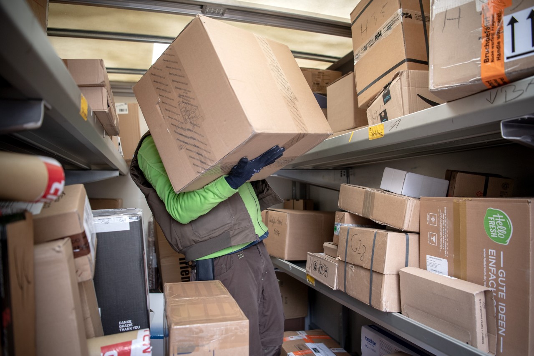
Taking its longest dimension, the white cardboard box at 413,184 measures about 25 centimeters.
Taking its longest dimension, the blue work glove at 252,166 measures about 24 centimeters.
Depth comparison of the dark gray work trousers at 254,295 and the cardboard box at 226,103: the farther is the dark gray work trousers.
